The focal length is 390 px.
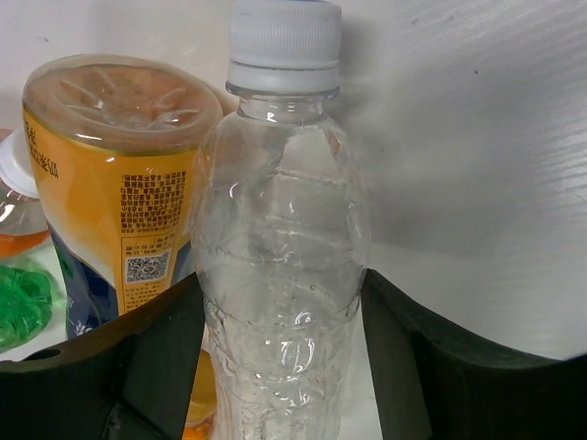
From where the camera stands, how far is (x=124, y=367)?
7.8cm

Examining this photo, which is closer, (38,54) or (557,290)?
(557,290)

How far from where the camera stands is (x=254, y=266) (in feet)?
0.385

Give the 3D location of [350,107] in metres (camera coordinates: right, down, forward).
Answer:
(0.021, -0.041, 0.142)

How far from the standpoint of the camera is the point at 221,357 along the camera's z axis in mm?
141

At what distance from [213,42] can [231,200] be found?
7.4 centimetres

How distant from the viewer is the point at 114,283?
156 millimetres

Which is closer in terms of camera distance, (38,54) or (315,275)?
(315,275)

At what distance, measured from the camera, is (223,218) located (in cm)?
11.6

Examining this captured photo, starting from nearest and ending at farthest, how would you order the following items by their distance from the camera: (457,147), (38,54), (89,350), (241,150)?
(89,350), (241,150), (457,147), (38,54)

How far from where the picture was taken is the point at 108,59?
0.484ft

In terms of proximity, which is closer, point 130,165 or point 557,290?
point 130,165

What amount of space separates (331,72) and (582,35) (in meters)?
0.070

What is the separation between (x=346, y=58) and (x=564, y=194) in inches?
3.39

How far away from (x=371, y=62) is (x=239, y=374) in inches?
4.64

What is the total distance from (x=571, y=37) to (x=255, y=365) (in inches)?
5.44

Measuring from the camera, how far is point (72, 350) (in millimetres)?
77

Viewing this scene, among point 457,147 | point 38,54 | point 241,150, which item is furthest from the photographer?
point 38,54

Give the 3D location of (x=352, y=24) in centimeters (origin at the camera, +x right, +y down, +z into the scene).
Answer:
(1.9, -6.4, 12.8)

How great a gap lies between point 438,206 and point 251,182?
0.076m

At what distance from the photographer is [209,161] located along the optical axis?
0.119 meters

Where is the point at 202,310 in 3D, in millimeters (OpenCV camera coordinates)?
(-33, 33, 140)

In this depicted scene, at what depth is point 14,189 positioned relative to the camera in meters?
0.170
